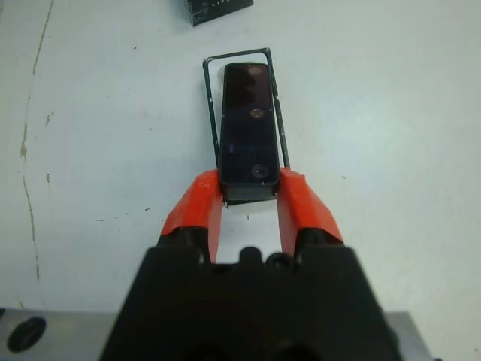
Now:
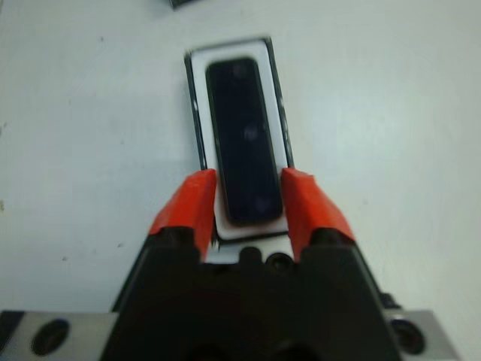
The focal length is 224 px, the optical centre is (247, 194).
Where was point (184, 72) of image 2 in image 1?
[202, 76]
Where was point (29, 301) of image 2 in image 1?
[67, 258]
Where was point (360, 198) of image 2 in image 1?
[340, 180]
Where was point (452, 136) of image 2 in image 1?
[417, 131]
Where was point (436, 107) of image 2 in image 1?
[404, 107]
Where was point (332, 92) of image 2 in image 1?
[320, 94]
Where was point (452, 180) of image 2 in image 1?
[417, 166]
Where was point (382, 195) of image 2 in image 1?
[359, 177]
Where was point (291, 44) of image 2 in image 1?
[288, 56]
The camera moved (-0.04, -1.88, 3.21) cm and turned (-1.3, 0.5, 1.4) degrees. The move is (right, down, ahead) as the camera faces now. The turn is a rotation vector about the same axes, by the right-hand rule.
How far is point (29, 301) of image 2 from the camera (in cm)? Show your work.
Same point in image 1: (67, 258)
Lens distortion: too large to triangulate
Estimated depth ≈ 13.7 cm
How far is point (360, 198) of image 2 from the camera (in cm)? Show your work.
Same point in image 1: (340, 180)
Lens distortion: small
With the camera's turn undone = (340, 180) rotated by (1.3, -0.5, -1.4) degrees = (337, 173)
Disparity in y = 173 - 198 = -25 px
Pixels from centre = 173 - 194 = -21 px
Depth = (focal length × move down - pixels from centre × move ahead) / disparity = (224 × (-1.88) - (-21) × 3.21) / (-25) = (-421.12 - (-67.41)) / (-25) = -353.71 / (-25) = 14.1 cm
